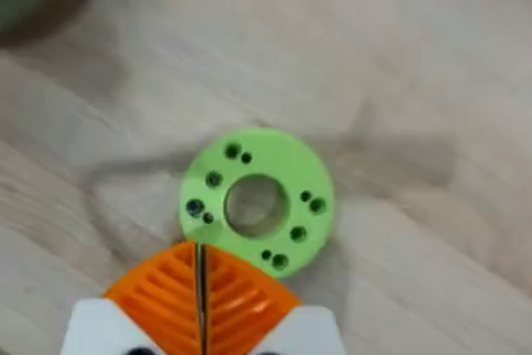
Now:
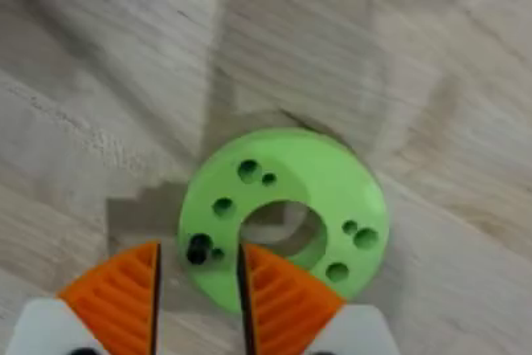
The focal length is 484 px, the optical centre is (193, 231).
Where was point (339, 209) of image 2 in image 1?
[298, 183]
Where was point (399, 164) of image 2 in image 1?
[340, 161]
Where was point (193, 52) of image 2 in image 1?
[196, 79]
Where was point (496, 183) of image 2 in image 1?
[412, 177]
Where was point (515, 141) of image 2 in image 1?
[419, 145]
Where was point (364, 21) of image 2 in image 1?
[307, 63]
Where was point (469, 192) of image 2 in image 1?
[393, 184]
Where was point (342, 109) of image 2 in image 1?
[297, 120]
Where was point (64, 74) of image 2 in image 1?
[106, 92]
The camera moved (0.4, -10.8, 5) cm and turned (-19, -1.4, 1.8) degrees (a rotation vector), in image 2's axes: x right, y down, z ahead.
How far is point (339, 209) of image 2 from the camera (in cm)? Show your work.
Match in image 1: (298, 183)
Lens distortion: small
With the camera's turn undone = (298, 183) rotated by (19, 1.4, -1.8) degrees = (317, 4)
Disparity in y = 4 - 209 = -205 px
Pixels from centre = 4 - 231 = -227 px
Depth = (focal length * move down - pixels from centre * move ahead) / disparity = (484 * (-10.8) - (-227) * 5) / (-205) = (-5227.2 - (-1135)) / (-205) = -4092.2 / (-205) = 20.0 cm
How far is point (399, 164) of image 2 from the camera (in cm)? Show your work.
Match in image 1: (340, 161)
Lens distortion: small
With the camera's turn undone = (340, 161) rotated by (19, 1.4, -1.8) degrees = (366, -25)
Disparity in y = -25 - 164 = -189 px
Pixels from centre = -25 - 231 = -256 px
Depth = (focal length * move down - pixels from centre * move ahead) / disparity = (484 * (-10.8) - (-256) * 5) / (-189) = (-5227.2 - (-1280)) / (-189) = -3947.2 / (-189) = 20.9 cm
